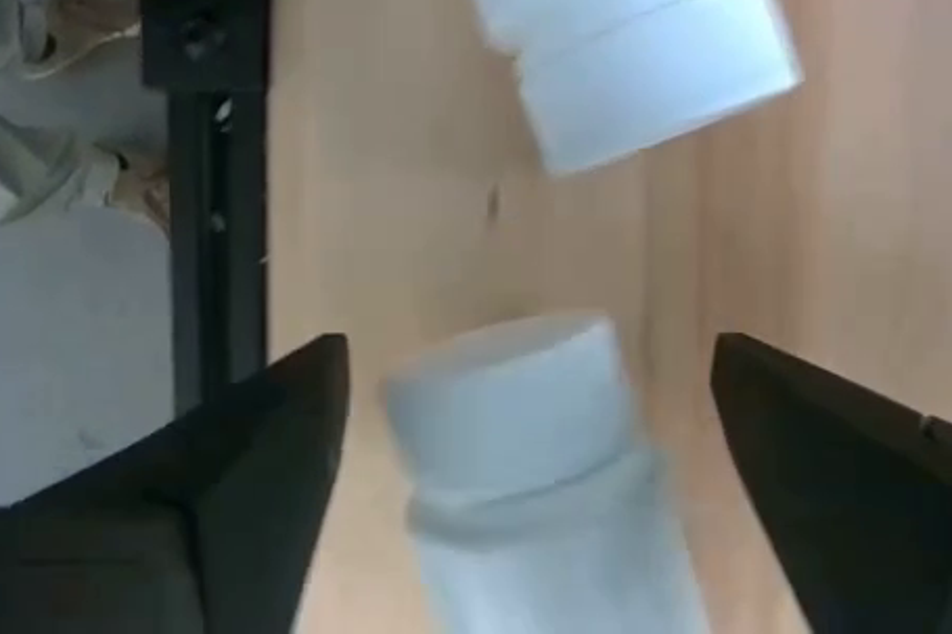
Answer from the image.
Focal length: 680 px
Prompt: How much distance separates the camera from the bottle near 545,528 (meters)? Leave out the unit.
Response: 0.107

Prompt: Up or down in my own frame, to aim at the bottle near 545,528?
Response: down

